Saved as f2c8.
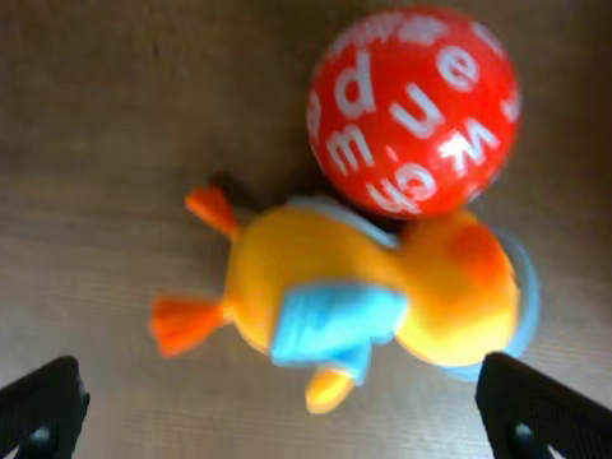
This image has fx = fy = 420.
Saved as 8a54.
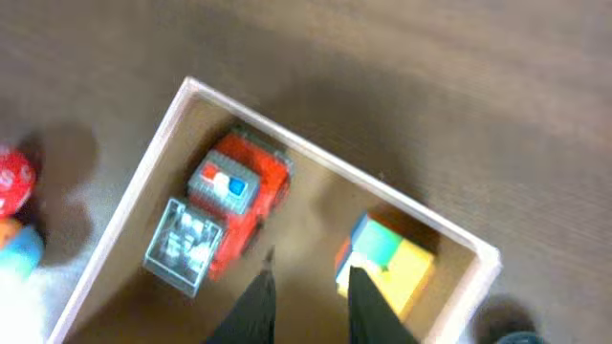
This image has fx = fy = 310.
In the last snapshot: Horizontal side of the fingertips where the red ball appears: left
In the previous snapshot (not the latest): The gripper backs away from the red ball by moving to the left.
